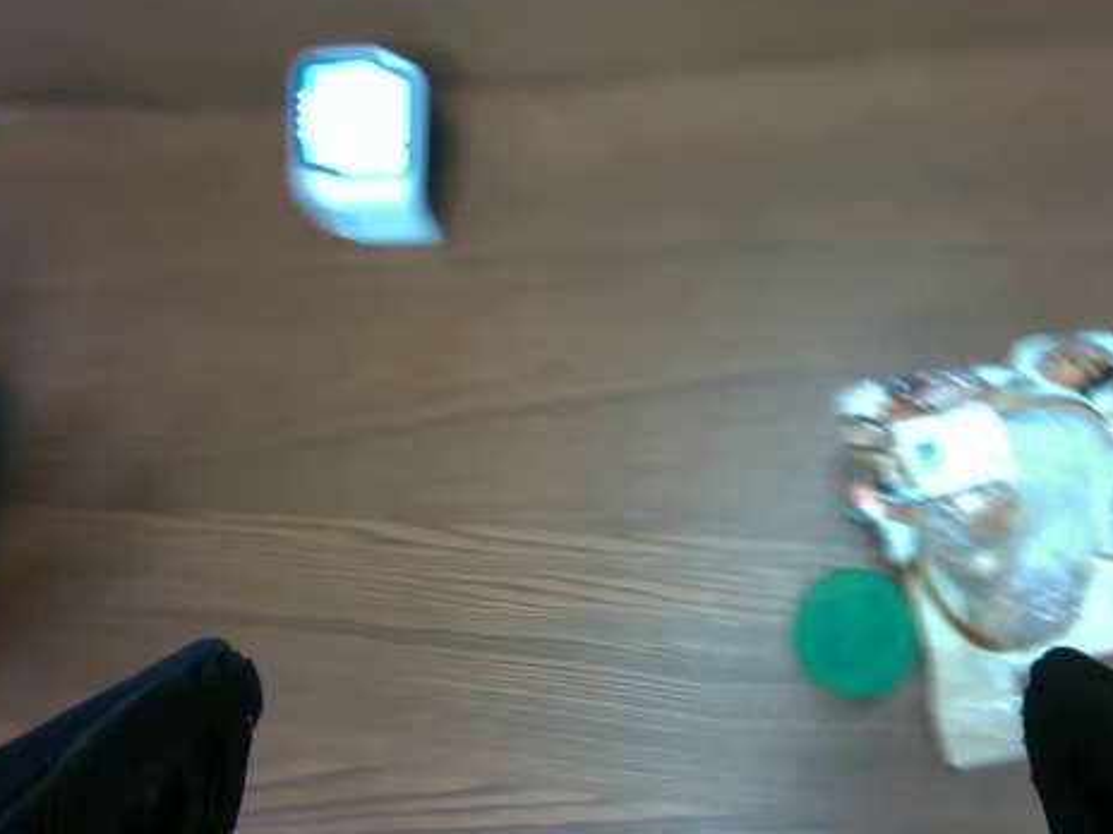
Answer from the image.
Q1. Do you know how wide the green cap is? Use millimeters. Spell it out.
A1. Sixty-one millimetres.

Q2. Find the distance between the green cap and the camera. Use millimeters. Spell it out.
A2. Four hundred three millimetres.

